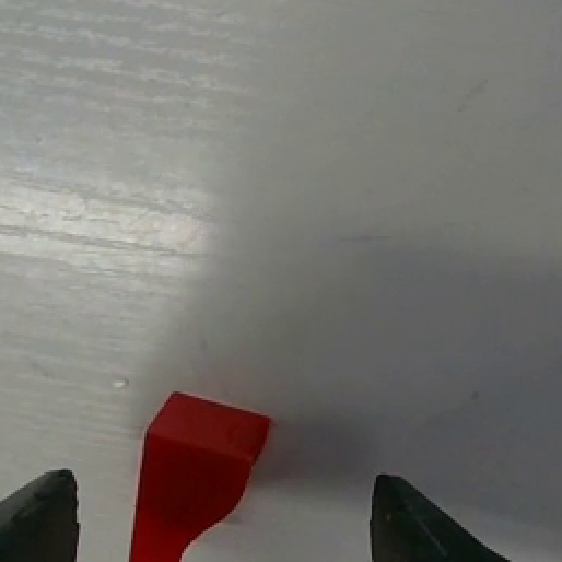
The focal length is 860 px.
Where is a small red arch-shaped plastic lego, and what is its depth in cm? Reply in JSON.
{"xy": [202, 447], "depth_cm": 14.6}
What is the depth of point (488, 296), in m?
0.14
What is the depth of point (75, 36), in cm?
13.4
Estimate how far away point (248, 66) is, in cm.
13.0
